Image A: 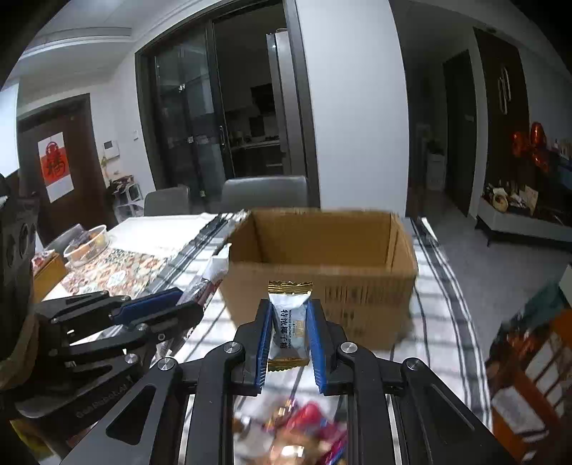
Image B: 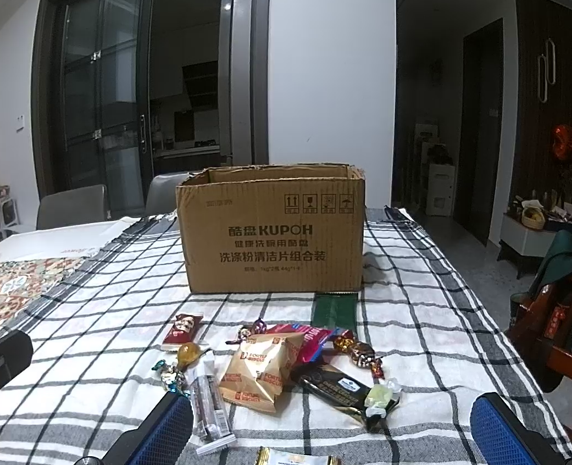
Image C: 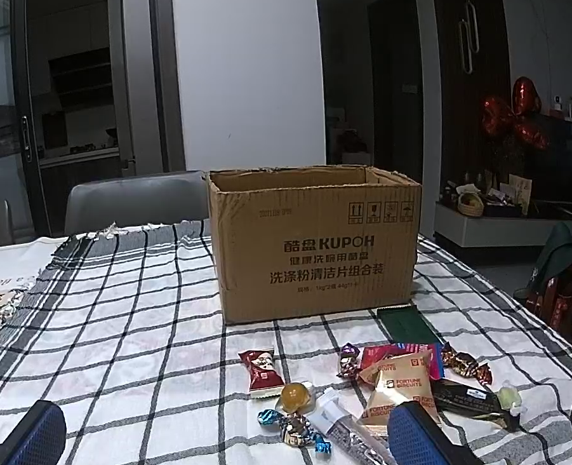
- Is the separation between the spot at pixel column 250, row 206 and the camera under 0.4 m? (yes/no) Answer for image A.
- No.
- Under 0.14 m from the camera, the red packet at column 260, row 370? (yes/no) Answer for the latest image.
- No.
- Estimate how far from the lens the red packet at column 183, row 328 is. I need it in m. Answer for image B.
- Roughly 0.32 m.
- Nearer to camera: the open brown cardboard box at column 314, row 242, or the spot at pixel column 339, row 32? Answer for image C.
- The open brown cardboard box at column 314, row 242.
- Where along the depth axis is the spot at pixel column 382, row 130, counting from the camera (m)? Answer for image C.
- Roughly 3.28 m.
